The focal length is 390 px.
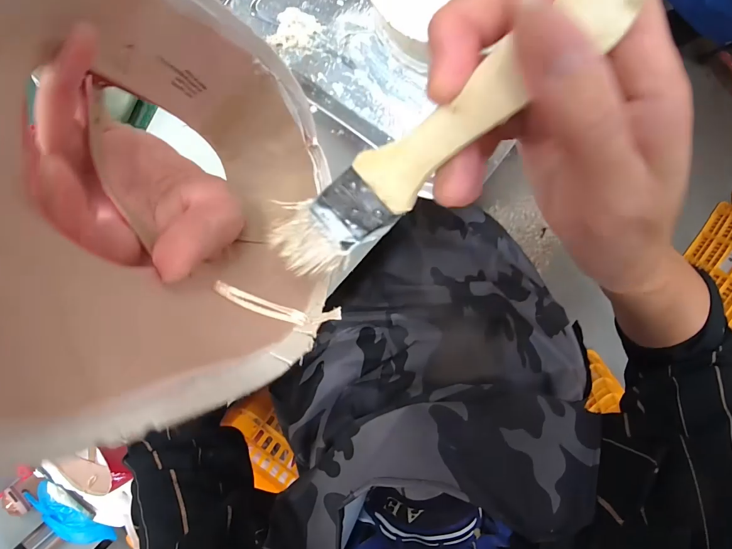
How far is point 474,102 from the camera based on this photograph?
3.61 inches

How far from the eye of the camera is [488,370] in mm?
369

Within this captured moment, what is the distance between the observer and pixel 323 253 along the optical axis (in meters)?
0.14

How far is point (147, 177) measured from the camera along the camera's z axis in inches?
5.89

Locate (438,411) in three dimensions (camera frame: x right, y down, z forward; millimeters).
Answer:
(52, 93, 252)

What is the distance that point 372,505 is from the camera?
22.1 cm

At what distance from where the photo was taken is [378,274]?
0.45 meters

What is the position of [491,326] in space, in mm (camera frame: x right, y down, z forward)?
(130, 52, 383)

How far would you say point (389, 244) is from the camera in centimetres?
44.6

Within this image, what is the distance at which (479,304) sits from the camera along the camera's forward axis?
39.4cm

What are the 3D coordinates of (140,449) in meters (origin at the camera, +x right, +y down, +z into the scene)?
(-0.173, 0.139, 0.243)

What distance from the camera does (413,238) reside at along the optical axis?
0.43 meters
